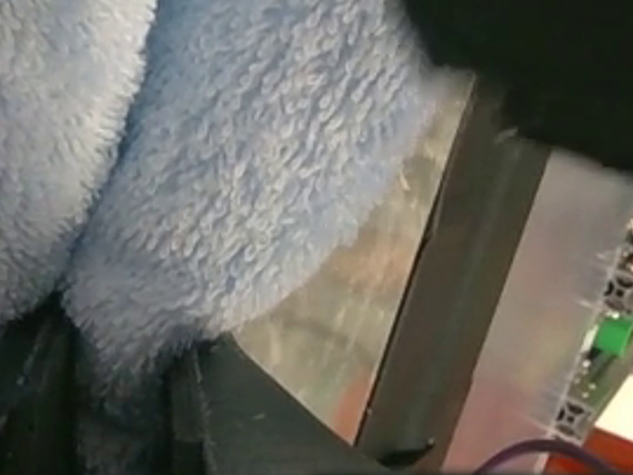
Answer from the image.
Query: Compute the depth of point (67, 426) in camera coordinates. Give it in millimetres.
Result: approx. 116 millimetres
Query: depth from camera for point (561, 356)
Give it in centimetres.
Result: approx. 73.4 centimetres
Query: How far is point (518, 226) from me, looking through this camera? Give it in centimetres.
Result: approx. 43.2 centimetres
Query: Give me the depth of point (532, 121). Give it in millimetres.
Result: approx. 129 millimetres
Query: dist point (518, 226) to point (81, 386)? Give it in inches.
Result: approx. 13.2 inches
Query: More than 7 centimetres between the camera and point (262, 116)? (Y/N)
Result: Y
